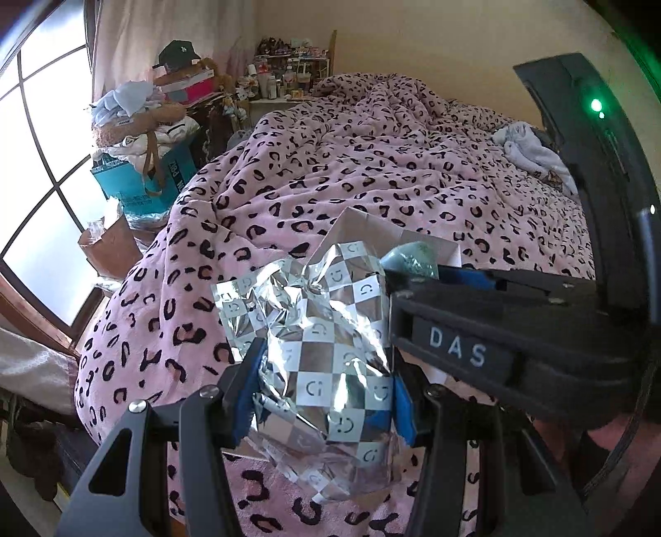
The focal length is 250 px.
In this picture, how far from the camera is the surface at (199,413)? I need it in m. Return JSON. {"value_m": 0.062}
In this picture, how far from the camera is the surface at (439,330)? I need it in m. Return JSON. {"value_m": 0.066}
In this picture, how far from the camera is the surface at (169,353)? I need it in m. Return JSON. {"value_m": 0.293}
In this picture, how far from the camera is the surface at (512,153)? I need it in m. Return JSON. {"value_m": 0.748}
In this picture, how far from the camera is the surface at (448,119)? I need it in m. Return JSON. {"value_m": 0.881}
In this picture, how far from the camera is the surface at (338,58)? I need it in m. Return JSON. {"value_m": 1.248}
